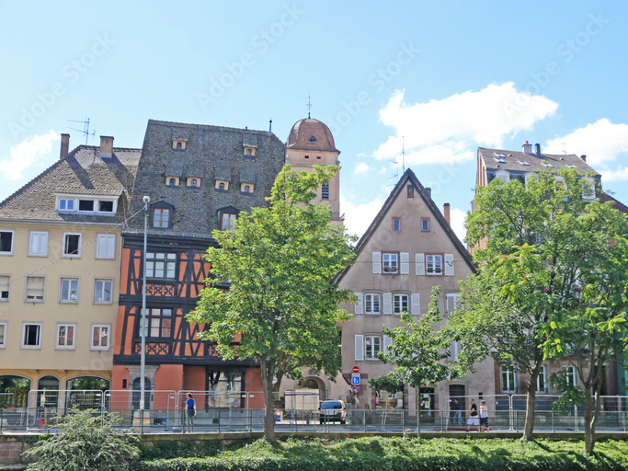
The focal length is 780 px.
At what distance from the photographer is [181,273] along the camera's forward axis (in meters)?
38.3

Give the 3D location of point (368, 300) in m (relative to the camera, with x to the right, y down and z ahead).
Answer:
(2.89, 3.46, 41.46)

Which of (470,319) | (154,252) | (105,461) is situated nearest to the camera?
(105,461)

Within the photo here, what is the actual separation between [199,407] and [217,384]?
7.97m

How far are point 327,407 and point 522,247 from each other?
1353 centimetres

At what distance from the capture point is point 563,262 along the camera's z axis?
28182 mm

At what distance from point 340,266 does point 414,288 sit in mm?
12332

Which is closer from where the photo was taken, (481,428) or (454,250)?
(481,428)

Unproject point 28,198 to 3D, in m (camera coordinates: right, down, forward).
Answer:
(-14.79, -1.93, 40.07)

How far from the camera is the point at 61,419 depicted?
2502 cm

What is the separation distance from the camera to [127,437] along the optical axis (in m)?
24.9

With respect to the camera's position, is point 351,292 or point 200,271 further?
point 200,271

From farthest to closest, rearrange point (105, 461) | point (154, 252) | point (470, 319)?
point (154, 252), point (470, 319), point (105, 461)

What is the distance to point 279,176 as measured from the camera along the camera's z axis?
30.2 m

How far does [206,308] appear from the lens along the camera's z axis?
28616 mm

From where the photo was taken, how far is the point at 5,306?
125 ft

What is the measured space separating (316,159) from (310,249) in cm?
2516

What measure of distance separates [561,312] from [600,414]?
23.5 ft

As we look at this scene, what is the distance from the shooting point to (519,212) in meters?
29.6

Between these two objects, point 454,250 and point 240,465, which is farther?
point 454,250

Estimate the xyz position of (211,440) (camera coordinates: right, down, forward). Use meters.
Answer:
(-3.55, 7.12, 26.92)

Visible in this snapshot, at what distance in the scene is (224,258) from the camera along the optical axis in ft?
94.8

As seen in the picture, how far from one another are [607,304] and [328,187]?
27239 millimetres
